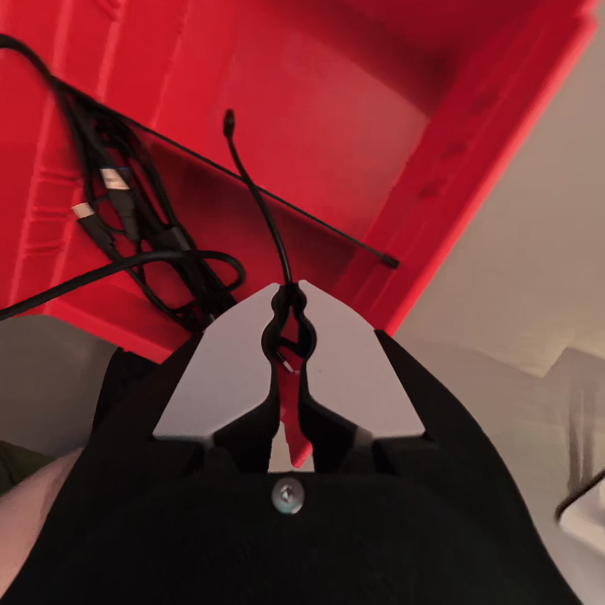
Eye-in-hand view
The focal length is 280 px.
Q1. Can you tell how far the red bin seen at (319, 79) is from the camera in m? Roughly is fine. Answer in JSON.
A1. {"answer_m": 0.20}

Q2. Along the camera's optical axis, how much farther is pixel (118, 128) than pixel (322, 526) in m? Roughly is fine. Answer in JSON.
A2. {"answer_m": 0.11}

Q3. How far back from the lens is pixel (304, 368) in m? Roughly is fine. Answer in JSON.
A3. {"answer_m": 0.08}

